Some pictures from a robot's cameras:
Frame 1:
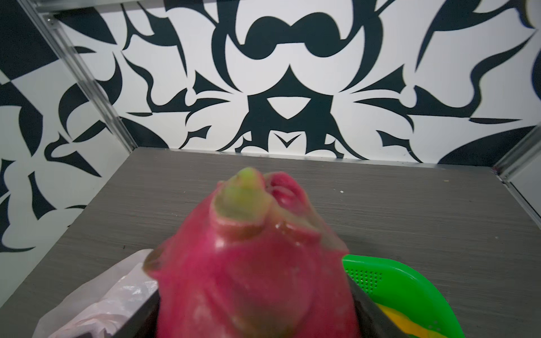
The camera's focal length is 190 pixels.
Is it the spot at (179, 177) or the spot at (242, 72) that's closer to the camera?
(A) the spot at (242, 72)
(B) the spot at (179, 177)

(A) the spot at (242, 72)

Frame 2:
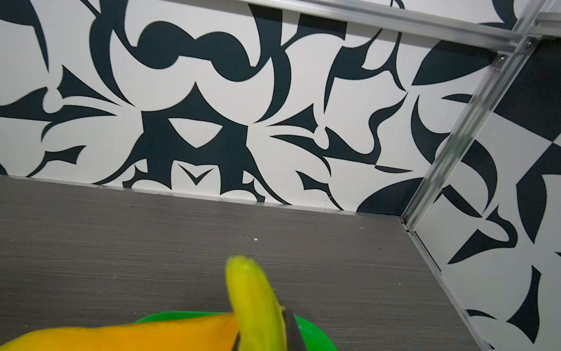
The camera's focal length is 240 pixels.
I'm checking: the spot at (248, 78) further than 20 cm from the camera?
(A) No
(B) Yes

(B) Yes

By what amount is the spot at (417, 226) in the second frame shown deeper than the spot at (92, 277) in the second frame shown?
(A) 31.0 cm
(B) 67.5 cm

(A) 31.0 cm

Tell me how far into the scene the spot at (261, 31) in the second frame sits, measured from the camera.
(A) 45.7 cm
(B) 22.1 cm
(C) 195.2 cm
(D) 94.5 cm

(A) 45.7 cm

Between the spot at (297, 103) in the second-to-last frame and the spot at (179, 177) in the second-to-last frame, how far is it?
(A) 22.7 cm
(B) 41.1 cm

(B) 41.1 cm

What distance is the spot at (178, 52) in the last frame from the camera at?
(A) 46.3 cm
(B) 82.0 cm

(A) 46.3 cm

